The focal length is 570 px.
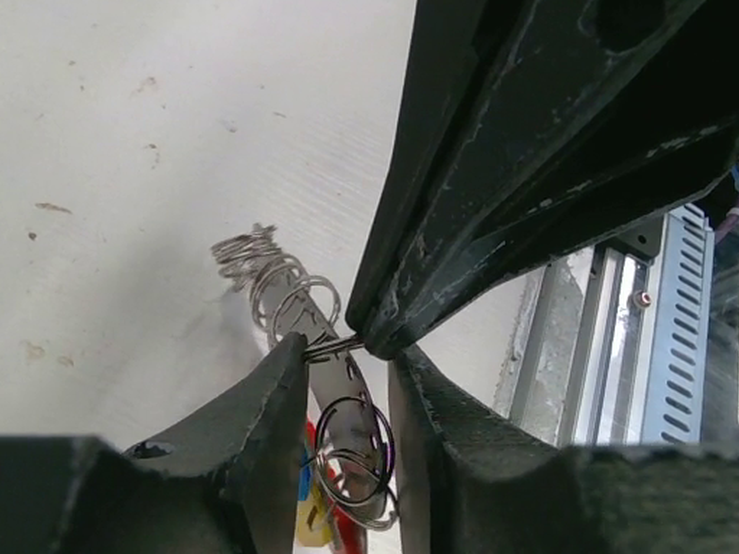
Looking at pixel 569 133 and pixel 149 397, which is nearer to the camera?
pixel 569 133

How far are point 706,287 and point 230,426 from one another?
1.244 feet

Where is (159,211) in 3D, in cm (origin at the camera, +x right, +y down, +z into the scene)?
(-10.2, -3.2, 27.1)

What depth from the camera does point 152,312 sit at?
0.251 m

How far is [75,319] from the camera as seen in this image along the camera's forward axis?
0.239 m

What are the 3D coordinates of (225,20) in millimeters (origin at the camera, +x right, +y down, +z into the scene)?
(-85, -152, 330)

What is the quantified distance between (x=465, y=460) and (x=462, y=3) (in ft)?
0.204

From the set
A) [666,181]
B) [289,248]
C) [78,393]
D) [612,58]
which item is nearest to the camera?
[612,58]

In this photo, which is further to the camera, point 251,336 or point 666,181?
point 251,336

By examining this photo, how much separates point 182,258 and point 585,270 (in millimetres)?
236

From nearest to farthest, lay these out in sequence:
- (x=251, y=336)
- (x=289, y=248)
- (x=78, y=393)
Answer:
(x=78, y=393) → (x=251, y=336) → (x=289, y=248)

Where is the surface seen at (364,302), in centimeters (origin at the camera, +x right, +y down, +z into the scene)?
(-0.1, 0.5, 11.4)

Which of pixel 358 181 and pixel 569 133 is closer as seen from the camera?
pixel 569 133

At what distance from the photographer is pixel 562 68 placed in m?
0.073

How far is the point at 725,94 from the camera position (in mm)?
95

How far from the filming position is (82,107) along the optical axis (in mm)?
278

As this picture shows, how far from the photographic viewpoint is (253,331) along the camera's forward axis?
0.263 m

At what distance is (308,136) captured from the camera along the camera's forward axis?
1.041ft

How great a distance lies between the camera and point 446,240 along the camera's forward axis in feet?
0.312

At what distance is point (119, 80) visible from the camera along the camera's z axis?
0.955ft

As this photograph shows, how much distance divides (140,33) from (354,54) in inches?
4.97

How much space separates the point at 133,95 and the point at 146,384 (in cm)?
15.3

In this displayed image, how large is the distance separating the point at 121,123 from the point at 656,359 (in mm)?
326
